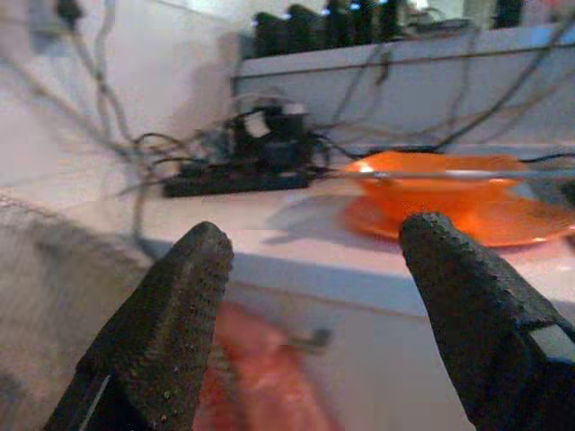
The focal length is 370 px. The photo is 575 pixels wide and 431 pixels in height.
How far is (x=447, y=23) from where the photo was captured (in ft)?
2.021

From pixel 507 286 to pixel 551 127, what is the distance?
0.730 metres

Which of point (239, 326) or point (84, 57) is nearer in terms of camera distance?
point (239, 326)

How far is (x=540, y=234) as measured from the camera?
0.331 m

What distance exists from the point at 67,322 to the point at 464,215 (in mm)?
371

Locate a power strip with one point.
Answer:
(242,179)

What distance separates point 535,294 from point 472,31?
2.317ft

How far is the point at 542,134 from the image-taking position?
0.648 m

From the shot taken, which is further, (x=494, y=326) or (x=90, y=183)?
(x=90, y=183)

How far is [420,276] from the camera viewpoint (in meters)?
0.095

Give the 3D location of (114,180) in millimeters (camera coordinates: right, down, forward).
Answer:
(-301, -62, 616)

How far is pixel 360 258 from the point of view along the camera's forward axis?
1.081 ft

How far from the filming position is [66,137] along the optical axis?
21.07 inches

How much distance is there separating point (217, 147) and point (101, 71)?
0.305 m

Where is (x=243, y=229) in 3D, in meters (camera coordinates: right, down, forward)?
(-0.056, 0.015, 0.423)

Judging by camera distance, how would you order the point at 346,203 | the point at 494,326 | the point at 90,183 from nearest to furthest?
the point at 494,326, the point at 346,203, the point at 90,183

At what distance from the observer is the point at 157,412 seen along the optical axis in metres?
0.060

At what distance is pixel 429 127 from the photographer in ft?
2.329

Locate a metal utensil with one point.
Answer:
(449, 173)
